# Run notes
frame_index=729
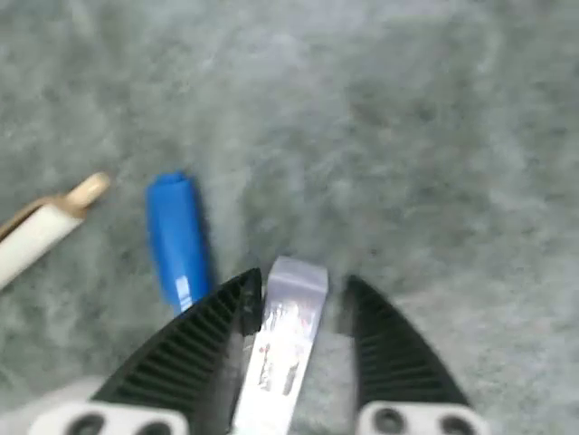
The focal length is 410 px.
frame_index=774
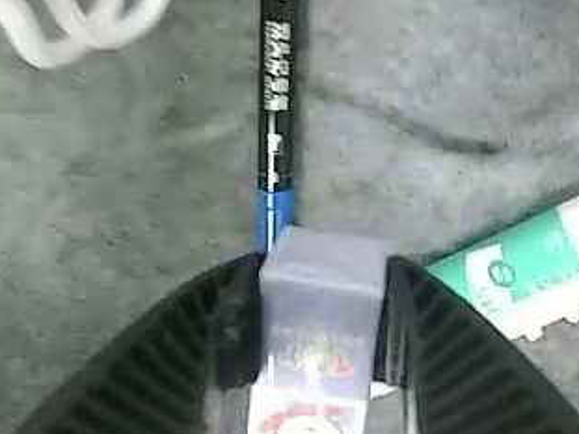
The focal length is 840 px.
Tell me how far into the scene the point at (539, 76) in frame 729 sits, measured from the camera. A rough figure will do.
Roughly 10 centimetres.

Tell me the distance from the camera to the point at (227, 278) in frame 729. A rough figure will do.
The point at (227, 278) in frame 729 sits about 13 centimetres away.

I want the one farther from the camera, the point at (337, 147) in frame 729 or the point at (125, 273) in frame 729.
The farther one is the point at (125, 273) in frame 729.

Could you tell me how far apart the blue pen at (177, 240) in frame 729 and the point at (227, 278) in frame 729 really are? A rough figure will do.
It comes to 2 centimetres.

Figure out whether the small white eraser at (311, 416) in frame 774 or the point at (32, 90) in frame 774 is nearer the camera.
The small white eraser at (311, 416) in frame 774 is nearer.

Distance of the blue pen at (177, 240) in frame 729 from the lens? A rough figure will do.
The blue pen at (177, 240) in frame 729 sits about 12 centimetres away.

